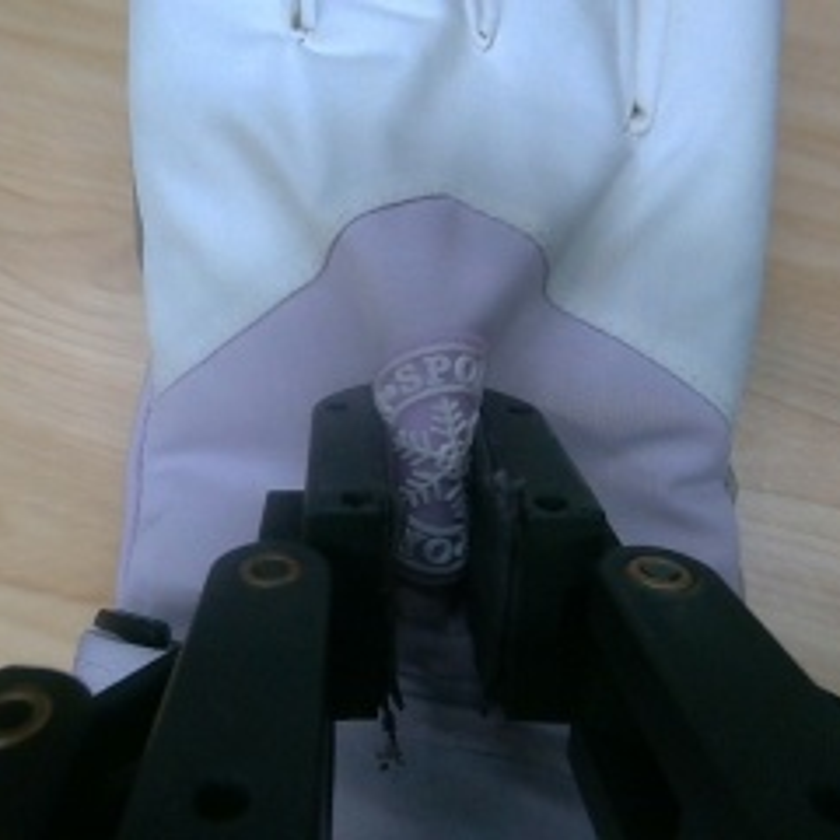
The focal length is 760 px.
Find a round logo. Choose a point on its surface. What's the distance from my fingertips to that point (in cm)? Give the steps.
Where the fingertips would meet: pixel (405, 463), depth ~ 11.2 cm
Round logo: pixel (439, 488), depth ~ 9.2 cm
Ahead = object depth - fingertip depth = 9.2 - 11.2 = -2.0 cm
Right of the fingertips ~ 0.2 cm
Down from the fingertips ~ 0.2 cm
Total distance = sqrt(ahead**2 + right**2 + down**2) = sqrt((-2.0)**2 + 0.2**2 + 0.2**2) = 2.0 cm
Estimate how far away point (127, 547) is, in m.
0.139
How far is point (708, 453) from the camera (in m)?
0.110
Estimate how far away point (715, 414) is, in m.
0.111
